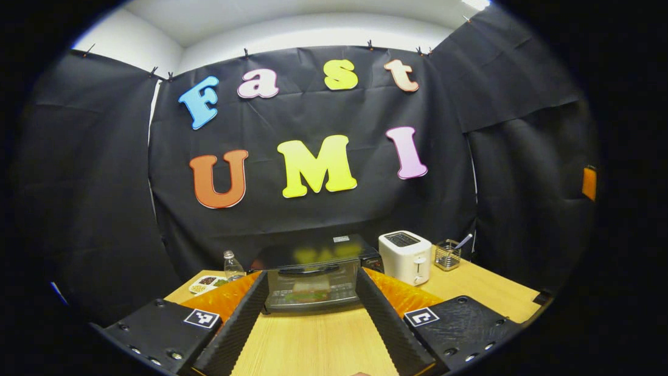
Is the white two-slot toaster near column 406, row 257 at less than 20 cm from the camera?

no

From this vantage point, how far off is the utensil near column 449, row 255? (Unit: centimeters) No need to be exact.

53 cm

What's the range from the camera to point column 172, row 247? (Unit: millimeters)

711 mm

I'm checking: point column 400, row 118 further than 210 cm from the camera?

no

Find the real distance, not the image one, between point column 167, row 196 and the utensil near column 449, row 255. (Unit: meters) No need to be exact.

1.27 m

